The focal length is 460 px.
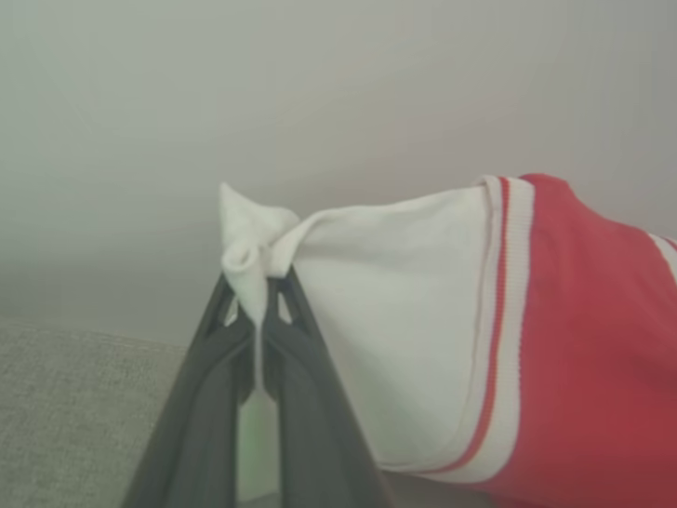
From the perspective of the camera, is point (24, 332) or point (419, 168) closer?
point (24, 332)

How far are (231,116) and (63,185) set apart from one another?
133 mm

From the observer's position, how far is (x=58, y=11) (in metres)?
0.225

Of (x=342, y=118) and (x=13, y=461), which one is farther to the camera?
(x=342, y=118)

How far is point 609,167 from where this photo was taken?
298 millimetres

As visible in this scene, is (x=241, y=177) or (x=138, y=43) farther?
(x=241, y=177)

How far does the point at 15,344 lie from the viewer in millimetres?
179

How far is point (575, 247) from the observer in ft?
0.738

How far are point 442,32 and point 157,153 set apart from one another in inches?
7.21

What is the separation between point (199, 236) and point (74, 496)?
20.0 cm

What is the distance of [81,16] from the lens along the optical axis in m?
0.227

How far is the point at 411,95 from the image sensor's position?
0.867 ft

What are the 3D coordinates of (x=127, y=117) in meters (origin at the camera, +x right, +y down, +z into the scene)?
(-0.131, -0.085, 0.264)

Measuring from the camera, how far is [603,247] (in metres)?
0.231

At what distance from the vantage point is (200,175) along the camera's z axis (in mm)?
290

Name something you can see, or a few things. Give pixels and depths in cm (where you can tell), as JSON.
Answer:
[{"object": "plain pale wall", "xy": [147, 51], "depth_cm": 24.1}, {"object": "garment", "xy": [573, 360]}]

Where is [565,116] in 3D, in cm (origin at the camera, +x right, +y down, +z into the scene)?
(13.0, -7.9, 27.6)

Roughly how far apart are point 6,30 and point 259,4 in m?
0.149
